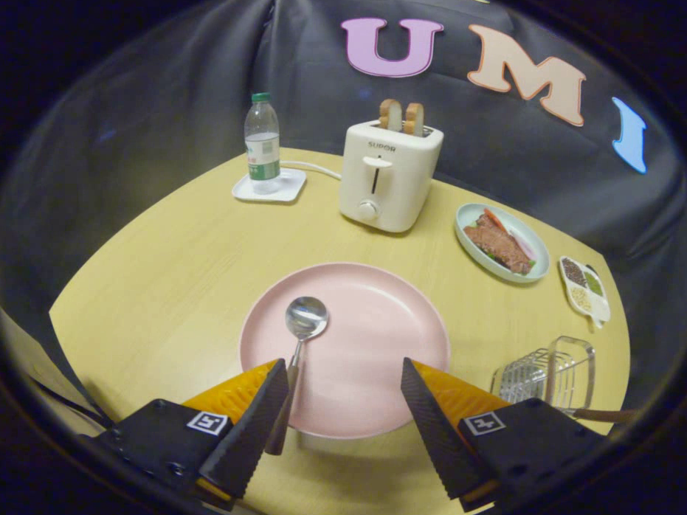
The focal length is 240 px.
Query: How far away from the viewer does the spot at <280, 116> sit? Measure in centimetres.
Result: 71.0 cm
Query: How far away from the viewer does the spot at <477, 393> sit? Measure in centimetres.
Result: 8.4 cm
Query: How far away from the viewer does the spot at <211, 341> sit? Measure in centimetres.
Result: 23.0 cm
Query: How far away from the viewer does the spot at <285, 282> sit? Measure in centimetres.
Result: 25.7 cm
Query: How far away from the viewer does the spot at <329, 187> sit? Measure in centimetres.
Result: 49.3 cm
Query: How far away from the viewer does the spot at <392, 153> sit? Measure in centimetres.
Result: 28.1 cm
